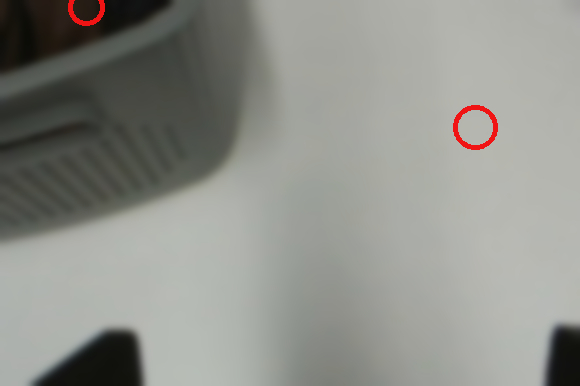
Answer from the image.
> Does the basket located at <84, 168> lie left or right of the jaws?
left
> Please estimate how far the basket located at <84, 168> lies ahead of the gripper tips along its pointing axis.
23.7 centimetres
